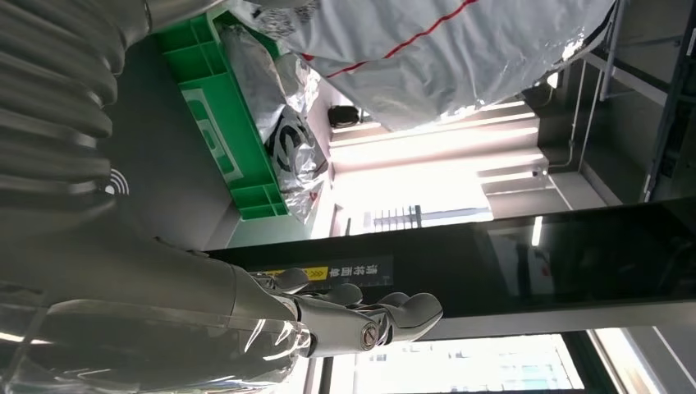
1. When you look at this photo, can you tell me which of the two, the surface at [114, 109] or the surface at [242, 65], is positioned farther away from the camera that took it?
The surface at [242, 65]
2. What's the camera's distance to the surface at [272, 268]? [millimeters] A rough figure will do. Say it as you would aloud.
Four hundred ninety millimetres
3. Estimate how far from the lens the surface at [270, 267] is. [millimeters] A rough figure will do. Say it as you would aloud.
Four hundred ninety-three millimetres
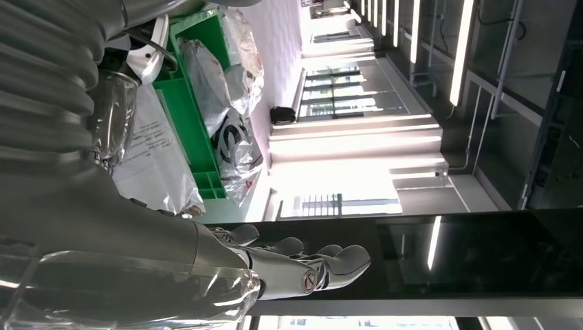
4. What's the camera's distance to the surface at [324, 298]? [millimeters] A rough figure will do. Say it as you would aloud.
Three hundred sixty-eight millimetres
